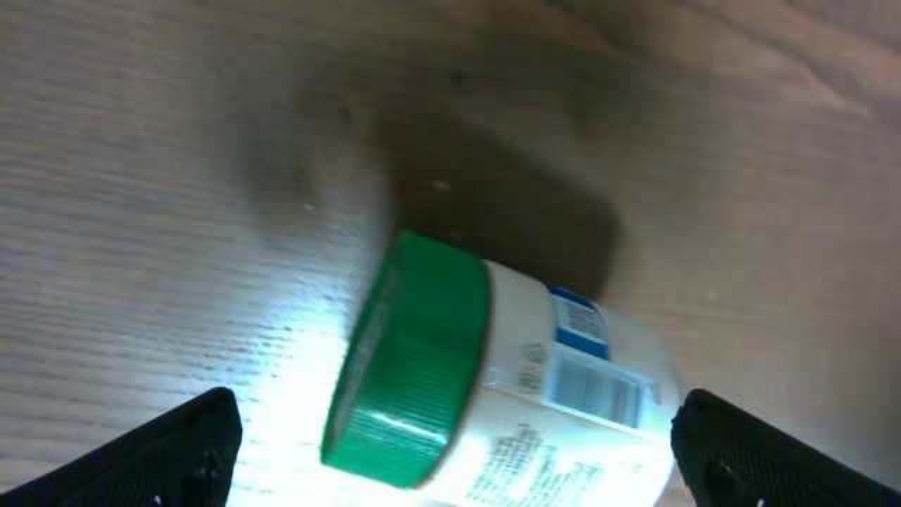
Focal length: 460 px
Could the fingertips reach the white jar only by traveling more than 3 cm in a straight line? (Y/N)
N.

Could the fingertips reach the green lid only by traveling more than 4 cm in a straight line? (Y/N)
N.

